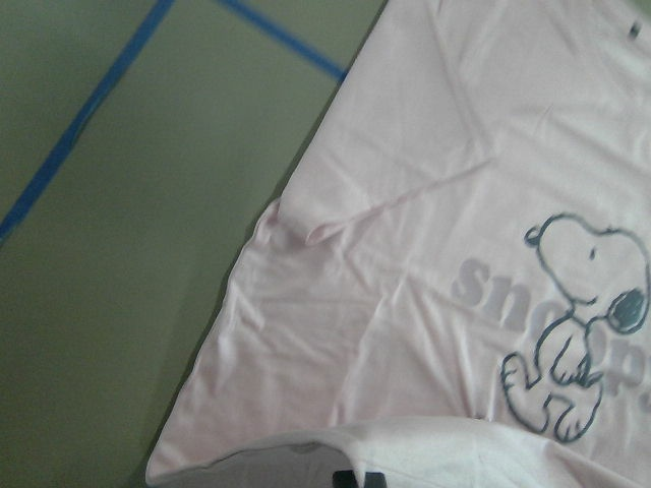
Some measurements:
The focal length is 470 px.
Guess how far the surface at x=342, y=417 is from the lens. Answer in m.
0.352 metres
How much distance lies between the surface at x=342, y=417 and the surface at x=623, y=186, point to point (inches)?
13.8 inches
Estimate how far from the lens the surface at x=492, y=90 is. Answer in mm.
446 millimetres
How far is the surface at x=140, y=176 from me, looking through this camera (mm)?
354 millimetres
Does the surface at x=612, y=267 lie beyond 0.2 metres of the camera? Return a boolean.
true
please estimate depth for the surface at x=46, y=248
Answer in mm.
329 millimetres
